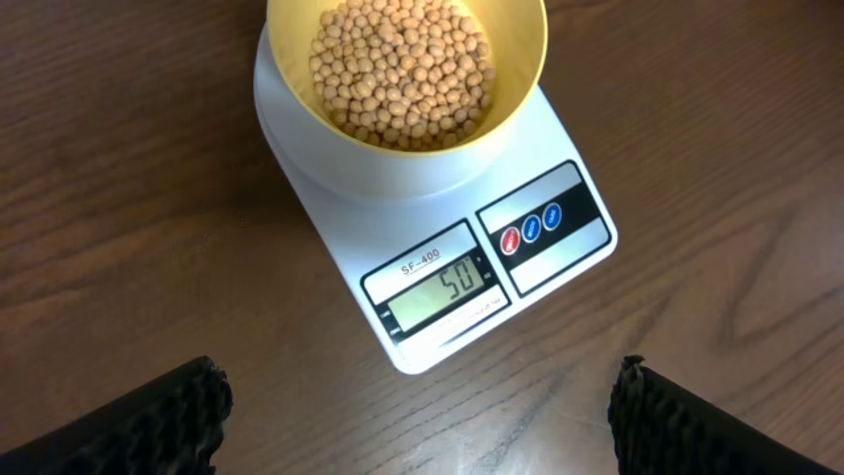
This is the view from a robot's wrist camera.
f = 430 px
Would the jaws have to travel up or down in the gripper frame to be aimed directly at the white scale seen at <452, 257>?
down
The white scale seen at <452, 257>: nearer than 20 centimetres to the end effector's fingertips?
yes
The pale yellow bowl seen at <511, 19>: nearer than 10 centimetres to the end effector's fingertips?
no
